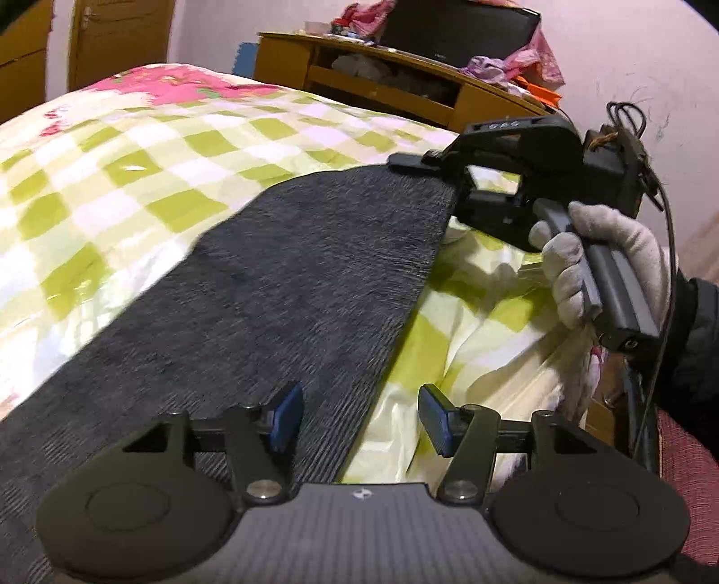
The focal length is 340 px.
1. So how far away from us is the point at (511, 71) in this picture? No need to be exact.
92 centimeters
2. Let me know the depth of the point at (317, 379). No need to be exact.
17 centimeters
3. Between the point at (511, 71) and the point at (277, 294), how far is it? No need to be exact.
130 centimeters
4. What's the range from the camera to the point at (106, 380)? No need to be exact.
14 centimeters
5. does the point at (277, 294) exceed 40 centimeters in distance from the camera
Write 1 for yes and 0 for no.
0
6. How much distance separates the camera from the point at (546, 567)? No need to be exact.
4 centimeters
